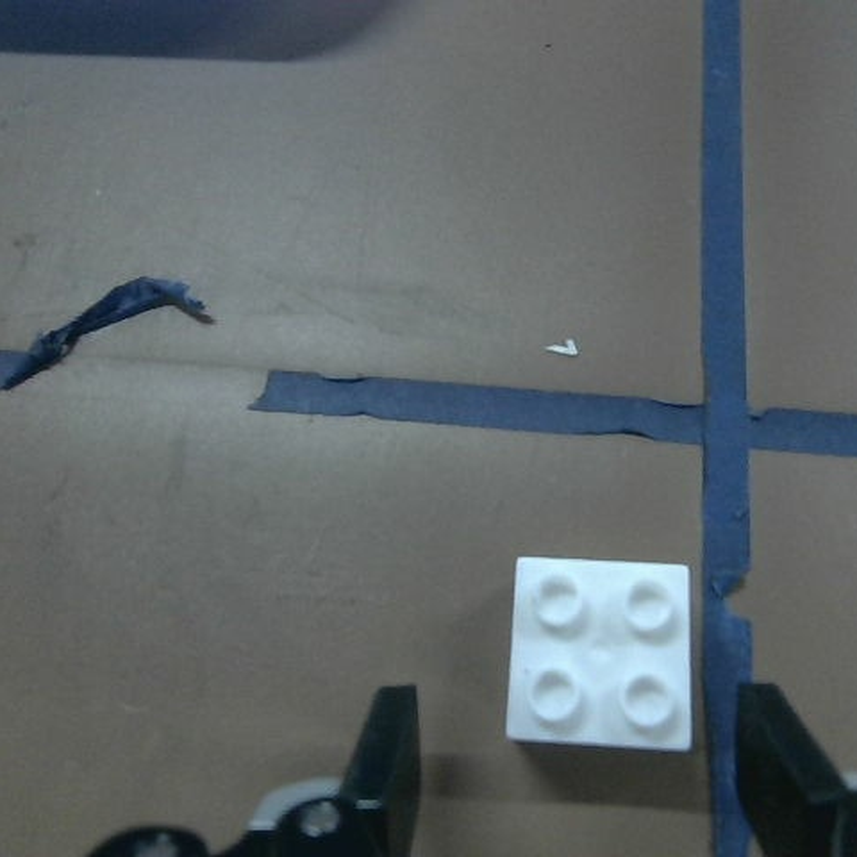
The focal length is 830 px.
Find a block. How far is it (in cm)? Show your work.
Pixel: (600, 629)
Edges: (597, 745), (609, 562)
Apparent size = √((609 - 597)² + (745 - 562)²) = 183 px
Actual size ≈ 3.1 cm
Depth = focal length · actual size / apparent size = 830 · 3.1 / 183 = 14.1 cm
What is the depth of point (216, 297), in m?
0.20
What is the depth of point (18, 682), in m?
0.17
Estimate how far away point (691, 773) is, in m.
0.16
